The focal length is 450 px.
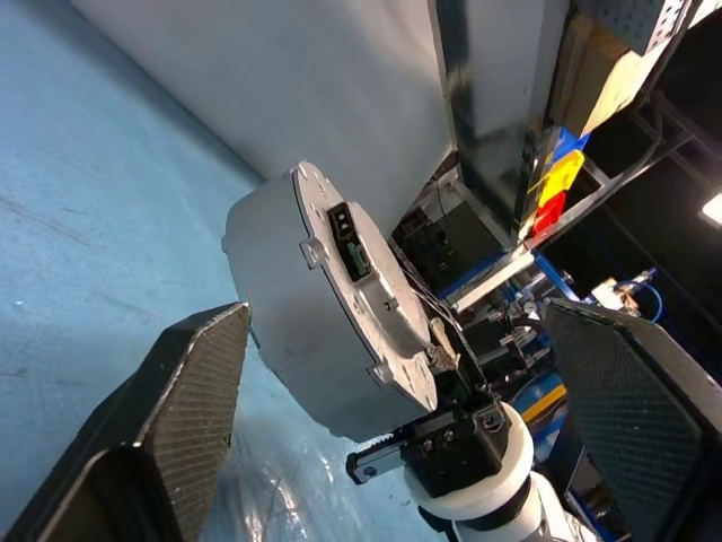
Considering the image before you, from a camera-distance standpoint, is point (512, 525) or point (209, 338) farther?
point (512, 525)

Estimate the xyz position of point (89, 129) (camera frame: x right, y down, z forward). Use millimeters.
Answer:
(-193, -105, 312)

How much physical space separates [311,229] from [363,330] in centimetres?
2.9

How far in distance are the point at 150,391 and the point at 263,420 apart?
0.222 m

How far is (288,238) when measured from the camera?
0.116m

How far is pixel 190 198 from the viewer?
404mm

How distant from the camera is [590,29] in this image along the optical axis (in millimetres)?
598

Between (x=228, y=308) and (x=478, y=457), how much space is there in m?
0.139

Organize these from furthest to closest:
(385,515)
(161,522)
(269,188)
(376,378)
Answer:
1. (385,515)
2. (269,188)
3. (376,378)
4. (161,522)

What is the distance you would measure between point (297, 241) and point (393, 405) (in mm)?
50

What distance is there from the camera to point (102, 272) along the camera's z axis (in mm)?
224

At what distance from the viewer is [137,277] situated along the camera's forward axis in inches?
9.79

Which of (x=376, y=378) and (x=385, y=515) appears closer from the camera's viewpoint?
(x=376, y=378)

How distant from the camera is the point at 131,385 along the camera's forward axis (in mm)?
66

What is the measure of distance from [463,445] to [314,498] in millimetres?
128

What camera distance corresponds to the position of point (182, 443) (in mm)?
67

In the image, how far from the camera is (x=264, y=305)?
114 mm

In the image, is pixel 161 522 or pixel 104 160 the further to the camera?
pixel 104 160

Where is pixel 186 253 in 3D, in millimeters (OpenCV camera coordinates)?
(-128, -16, 324)

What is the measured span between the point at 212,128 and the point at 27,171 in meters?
0.444

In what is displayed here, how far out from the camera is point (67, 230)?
8.65 inches

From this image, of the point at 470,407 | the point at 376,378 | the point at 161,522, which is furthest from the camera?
the point at 470,407

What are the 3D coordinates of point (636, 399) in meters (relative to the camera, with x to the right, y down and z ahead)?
(0.045, 0.020, 0.071)
